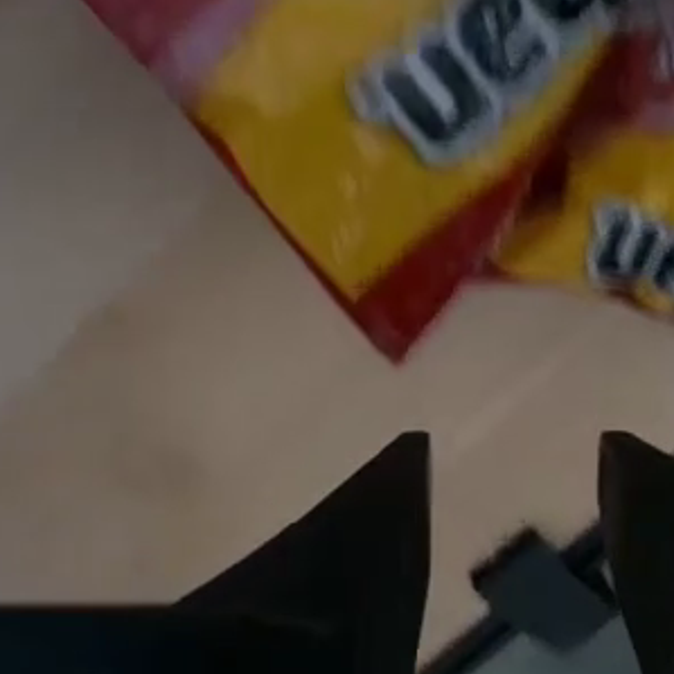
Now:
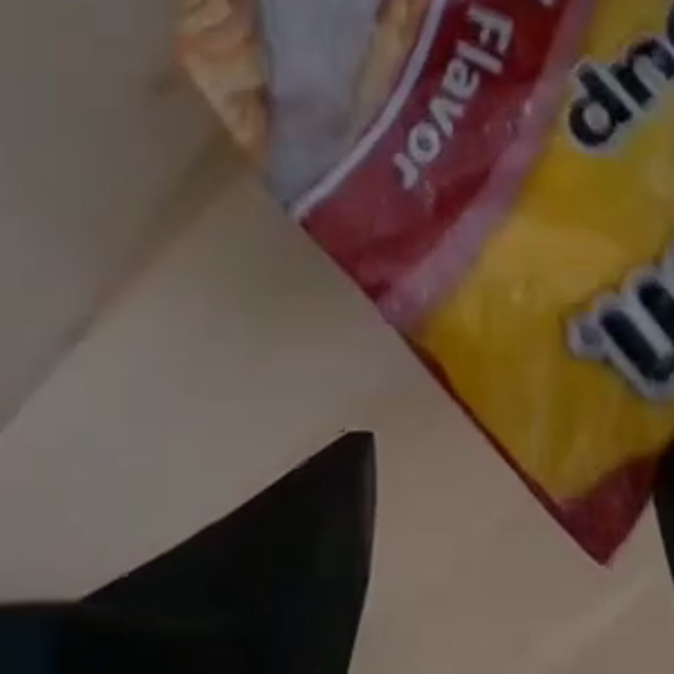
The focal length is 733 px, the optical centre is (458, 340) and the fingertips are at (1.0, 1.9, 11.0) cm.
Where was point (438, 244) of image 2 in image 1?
out of view
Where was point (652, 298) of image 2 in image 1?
[434, 56]
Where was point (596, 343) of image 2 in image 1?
[378, 104]
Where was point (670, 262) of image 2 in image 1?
[451, 15]
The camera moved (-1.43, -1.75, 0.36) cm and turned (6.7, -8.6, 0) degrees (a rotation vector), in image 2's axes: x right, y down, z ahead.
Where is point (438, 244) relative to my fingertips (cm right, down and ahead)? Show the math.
Match in image 1: out of view, so can't triangulate
Depth by eye ≈ 9.8 cm
Right of the camera = (x - centre x) · depth / focal length = (438 - 458) · 9.8 / 733 = -0.3 cm
Down from the camera = (y - centre y) · depth / focal length = (244 - 340) · 9.8 / 733 = -1.3 cm
Offset = (right, down, depth) - fingertips = (-0.3, -1.3, 9.8) - (1.0, 1.9, 11.0) = (-1.3, -3.2, -1.2) cm
Between the fingers? no
